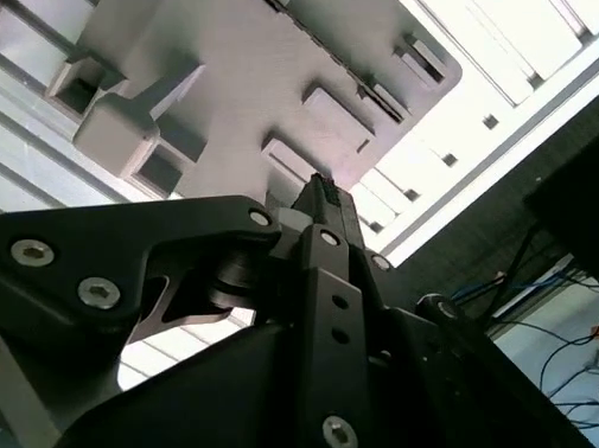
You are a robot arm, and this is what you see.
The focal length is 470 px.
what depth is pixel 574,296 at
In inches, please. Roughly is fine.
I'd say 51 in.

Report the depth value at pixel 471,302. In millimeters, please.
Somewhere near 1412 mm.

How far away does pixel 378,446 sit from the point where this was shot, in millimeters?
It's about 69 mm away.

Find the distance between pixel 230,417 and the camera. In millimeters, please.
The camera is 68 mm from pixel 230,417.

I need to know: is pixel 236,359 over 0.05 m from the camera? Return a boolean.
True

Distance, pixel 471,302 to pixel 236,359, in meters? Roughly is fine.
Straight line: 1.45 m.

